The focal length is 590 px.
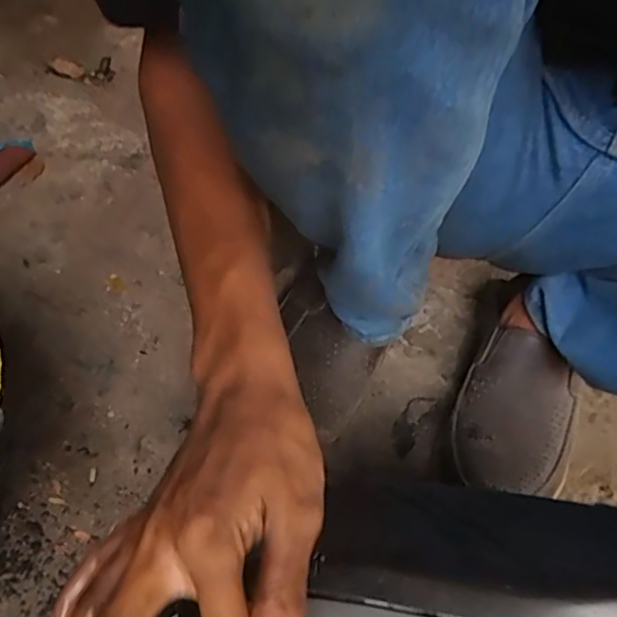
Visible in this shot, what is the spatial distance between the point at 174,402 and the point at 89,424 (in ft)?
0.275

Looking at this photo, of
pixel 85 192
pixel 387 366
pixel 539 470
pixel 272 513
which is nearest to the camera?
pixel 272 513

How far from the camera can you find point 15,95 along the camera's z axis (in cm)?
77.6

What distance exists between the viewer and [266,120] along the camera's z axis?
0.803 ft

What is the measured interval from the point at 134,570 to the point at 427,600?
131mm

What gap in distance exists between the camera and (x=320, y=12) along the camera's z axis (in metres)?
0.187

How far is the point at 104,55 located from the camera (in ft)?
2.904

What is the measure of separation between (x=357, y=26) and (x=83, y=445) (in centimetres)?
44.5

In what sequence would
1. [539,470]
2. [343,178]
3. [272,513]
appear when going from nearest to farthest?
1. [272,513]
2. [343,178]
3. [539,470]

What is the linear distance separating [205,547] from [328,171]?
0.548 feet

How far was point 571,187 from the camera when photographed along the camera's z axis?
0.446 m

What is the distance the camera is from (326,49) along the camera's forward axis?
19.7cm

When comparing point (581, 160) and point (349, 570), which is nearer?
point (349, 570)

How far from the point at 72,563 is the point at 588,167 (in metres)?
0.486

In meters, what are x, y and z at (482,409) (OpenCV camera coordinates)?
(0.144, 0.089, 0.513)

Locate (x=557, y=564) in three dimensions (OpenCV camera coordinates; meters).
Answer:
(0.108, 0.113, 0.258)

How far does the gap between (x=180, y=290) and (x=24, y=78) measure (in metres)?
0.404

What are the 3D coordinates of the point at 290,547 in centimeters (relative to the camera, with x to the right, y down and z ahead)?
(-0.8, 10.0, 23.2)

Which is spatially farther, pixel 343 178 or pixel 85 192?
pixel 85 192

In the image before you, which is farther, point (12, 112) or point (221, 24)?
point (12, 112)

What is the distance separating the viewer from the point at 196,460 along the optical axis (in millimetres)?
255

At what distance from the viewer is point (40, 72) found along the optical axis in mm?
815

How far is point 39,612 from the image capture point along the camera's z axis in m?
0.413
